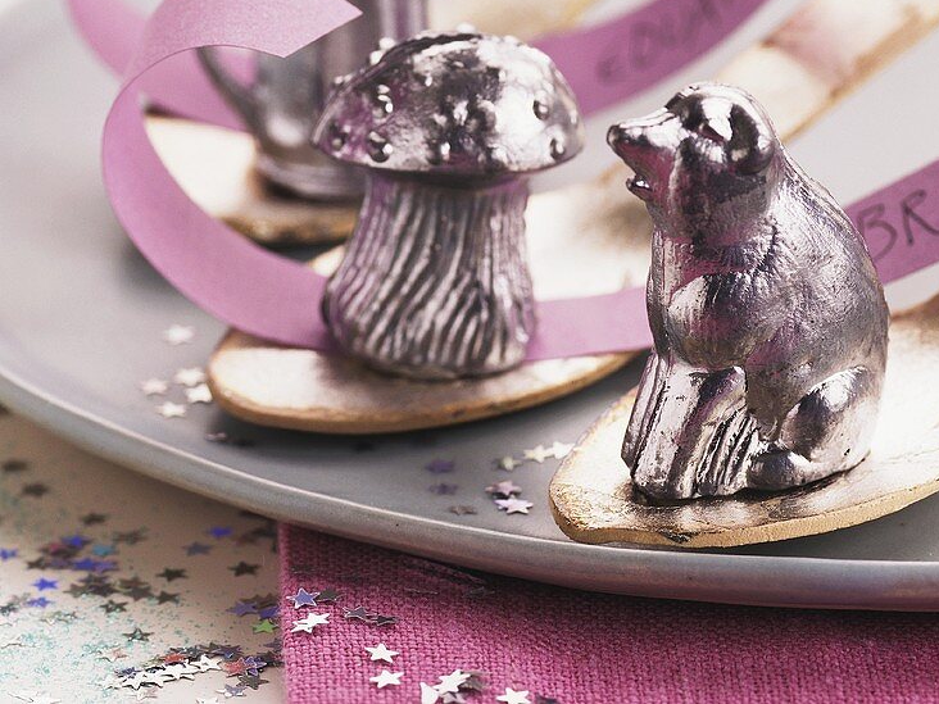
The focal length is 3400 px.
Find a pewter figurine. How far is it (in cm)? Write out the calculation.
Position in the image: (745, 308)
Edge pixels: (712, 85), (771, 491)
Apparent size = sqrt((771 - 712)^2 + (491 - 85)^2) = 410 px
Real size ≈ 2.7 cm
Depth = focal length * real size / apparent size = 3400 * 2.7 / 410 = 22.4 cm
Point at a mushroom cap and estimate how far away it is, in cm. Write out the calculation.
Position in the image: (453, 110)
Edge pixels: (321, 113), (577, 108)
Apparent size = sqrt((577 - 321)^2 + (113 - 108)^2) = 256 px
Real size ≈ 1.8 cm
Depth = focal length * real size / apparent size = 3400 * 1.8 / 256 = 23.9 cm
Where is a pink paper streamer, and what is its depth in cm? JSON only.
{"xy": [567, 323], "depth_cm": 25.0}
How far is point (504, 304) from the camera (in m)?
0.244
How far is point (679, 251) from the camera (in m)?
0.224
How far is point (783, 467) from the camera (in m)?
0.224
